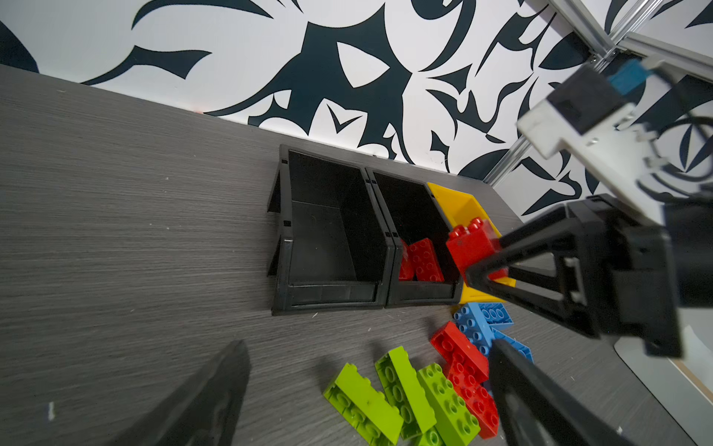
[request] If this photo were flipped left to right, which half would the blue studded rectangular plastic brick at pixel (469, 318) appear in, right or left?
A: right B: left
[reply] B: left
[request] Suppose the blue studded rectangular plastic brick at pixel (469, 318) gets flicked horizontally so it leaves the picture as soon as possible. Does it go right or left?
A: right B: left
[reply] A: right
